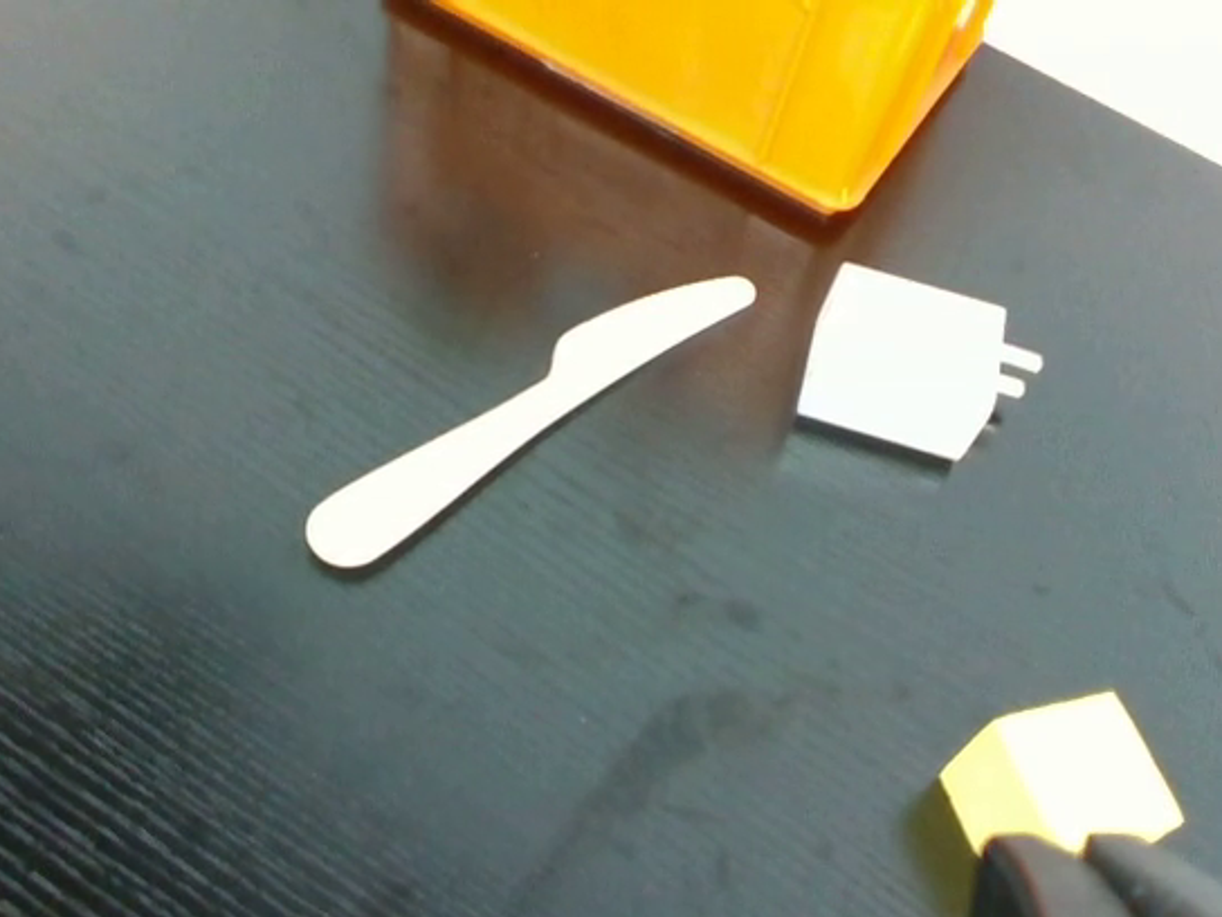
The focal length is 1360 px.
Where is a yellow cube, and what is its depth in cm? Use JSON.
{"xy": [1063, 772], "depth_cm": 32.8}
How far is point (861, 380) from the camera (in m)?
0.401
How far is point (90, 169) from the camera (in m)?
0.433
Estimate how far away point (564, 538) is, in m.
0.385
